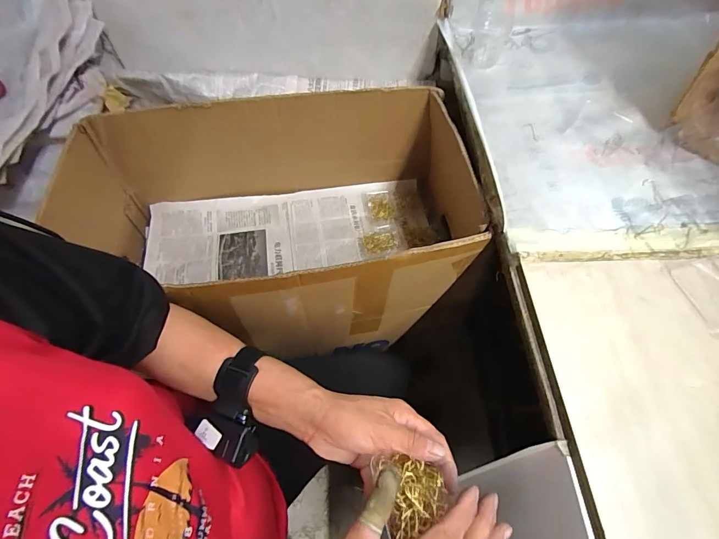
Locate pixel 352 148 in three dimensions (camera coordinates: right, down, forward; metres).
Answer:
(-0.015, -0.237, 0.755)

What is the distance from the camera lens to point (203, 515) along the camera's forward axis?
0.299 m

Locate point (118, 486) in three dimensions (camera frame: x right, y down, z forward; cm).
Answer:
(-14.7, 13.2, 23.5)

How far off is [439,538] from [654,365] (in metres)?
0.268

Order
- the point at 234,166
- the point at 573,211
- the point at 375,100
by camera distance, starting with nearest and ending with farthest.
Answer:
the point at 573,211, the point at 375,100, the point at 234,166

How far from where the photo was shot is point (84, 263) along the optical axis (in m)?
0.311

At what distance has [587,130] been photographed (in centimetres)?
54.0

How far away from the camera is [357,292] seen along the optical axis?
51.9cm

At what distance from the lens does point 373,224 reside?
771mm

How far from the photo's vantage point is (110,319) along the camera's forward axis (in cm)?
30.3

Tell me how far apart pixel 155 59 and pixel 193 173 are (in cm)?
23.2

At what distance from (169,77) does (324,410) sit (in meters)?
0.665

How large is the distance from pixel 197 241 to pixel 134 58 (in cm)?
36.3

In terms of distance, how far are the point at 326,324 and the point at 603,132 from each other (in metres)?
0.477

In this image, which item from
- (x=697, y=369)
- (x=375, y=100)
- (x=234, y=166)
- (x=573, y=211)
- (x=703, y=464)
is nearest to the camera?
(x=703, y=464)

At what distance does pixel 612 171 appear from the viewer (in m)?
0.508

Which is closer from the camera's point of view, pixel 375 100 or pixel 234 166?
pixel 375 100

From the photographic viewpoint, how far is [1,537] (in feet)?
0.590

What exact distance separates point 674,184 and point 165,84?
0.815 m

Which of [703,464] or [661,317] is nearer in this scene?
[703,464]

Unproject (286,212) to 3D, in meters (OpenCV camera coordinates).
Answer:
(-0.151, -0.118, 0.794)

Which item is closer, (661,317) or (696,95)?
(661,317)

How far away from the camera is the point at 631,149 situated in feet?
1.715
